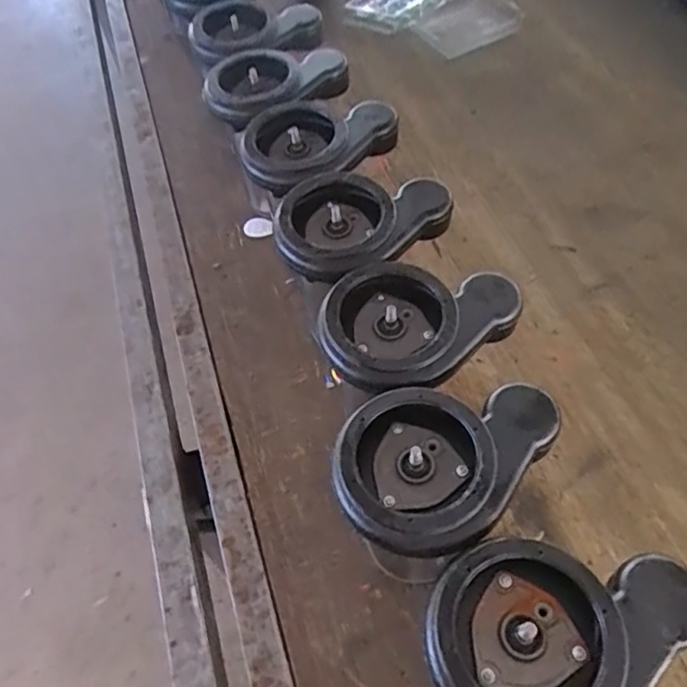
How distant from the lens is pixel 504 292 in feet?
1.661

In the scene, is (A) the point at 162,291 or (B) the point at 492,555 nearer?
(B) the point at 492,555

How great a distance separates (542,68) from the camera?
1.031 metres

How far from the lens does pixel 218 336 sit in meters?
0.735

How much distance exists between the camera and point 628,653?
34.8 cm

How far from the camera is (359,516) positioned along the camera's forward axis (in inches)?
16.03

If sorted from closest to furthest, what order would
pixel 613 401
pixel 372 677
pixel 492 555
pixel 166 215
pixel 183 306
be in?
pixel 492 555, pixel 372 677, pixel 613 401, pixel 183 306, pixel 166 215

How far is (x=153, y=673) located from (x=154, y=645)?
0.176ft

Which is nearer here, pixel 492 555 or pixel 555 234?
pixel 492 555

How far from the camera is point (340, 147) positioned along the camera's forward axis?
25.02 inches

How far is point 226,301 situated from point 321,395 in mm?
196

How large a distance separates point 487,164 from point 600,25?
0.435 meters

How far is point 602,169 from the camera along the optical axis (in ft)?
2.822

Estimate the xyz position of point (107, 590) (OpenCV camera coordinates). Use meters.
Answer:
(-0.537, 0.562, 1.365)

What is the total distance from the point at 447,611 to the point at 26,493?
134.6cm

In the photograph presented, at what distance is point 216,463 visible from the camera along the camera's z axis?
629 millimetres

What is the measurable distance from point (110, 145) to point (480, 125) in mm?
575

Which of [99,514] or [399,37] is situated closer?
[399,37]

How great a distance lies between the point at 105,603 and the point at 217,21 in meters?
1.209

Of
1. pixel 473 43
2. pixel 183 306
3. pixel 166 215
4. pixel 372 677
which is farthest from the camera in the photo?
pixel 473 43

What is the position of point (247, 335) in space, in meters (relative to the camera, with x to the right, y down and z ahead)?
(-0.117, -0.010, 0.733)

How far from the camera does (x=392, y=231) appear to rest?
1.813 ft

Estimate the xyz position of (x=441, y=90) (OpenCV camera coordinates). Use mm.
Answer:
(162, -416, 986)
